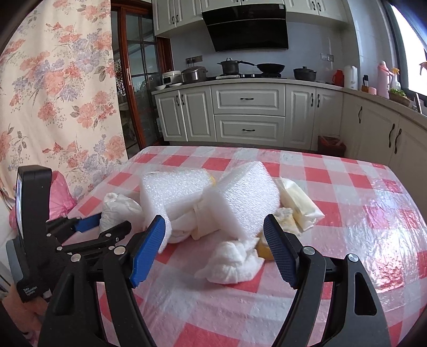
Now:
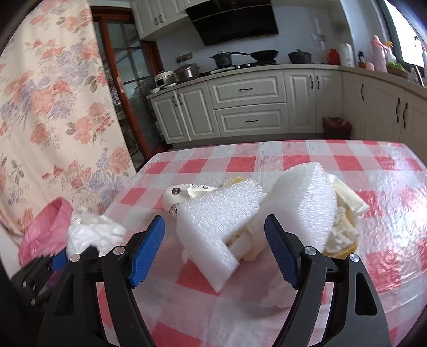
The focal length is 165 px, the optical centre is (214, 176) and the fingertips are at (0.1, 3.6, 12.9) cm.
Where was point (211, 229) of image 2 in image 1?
[159, 199]
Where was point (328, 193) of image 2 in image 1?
[268, 189]
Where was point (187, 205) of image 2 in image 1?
[146, 177]
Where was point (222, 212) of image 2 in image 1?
[172, 188]
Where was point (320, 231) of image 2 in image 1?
[250, 219]
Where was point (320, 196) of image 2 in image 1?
[256, 189]
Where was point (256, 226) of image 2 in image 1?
[202, 208]
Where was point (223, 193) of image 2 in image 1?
[175, 174]
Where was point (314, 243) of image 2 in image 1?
[243, 227]
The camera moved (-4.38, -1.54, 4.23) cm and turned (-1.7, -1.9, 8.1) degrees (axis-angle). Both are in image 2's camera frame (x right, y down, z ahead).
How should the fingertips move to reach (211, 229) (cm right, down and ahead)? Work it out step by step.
In image 1: (159, 199)
Lens distortion: too large to triangulate
Estimated depth ≈ 11.0 cm
Right of the camera ≈ -0.2 cm
Down from the camera ≈ 3.7 cm
Offset = (right, down, depth) - fingertips = (-0.2, 3.7, 11.0) - (0.1, 3.6, 12.9) = (-0.3, 0.1, -1.9) cm
Between the fingers? yes
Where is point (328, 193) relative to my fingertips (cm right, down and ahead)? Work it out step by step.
In image 1: (268, 189)
Lens distortion: too large to triangulate
Estimated depth ≈ 13.0 cm
Right of the camera ≈ 10.9 cm
Down from the camera ≈ 1.6 cm
Offset = (right, down, depth) - fingertips = (10.9, 1.6, 13.0) - (0.1, 3.6, 12.9) = (10.8, -2.0, 0.1) cm
Between the fingers? no
